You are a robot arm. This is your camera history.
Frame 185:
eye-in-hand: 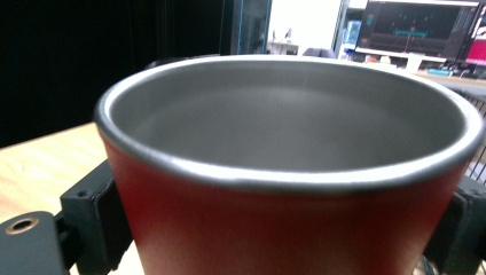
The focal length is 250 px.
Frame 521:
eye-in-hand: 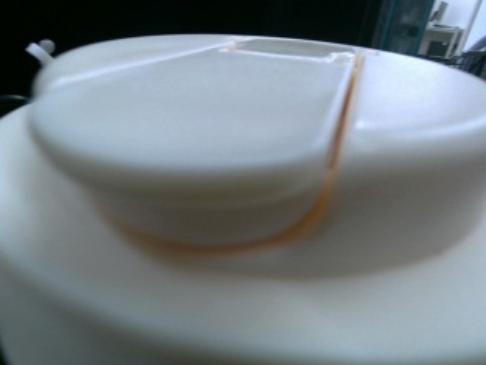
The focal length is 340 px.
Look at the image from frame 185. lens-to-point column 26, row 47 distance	93.1 cm
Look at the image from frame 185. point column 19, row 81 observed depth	93.9 cm
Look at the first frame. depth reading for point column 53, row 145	42.5 cm
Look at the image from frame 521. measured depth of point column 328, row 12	129.7 cm
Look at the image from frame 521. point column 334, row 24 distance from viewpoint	129.6 cm
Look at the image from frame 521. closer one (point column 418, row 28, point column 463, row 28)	Point column 418, row 28
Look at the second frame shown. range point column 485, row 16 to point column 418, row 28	308.1 cm
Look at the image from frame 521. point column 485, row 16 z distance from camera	393.5 cm
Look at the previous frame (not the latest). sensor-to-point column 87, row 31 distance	111.4 cm
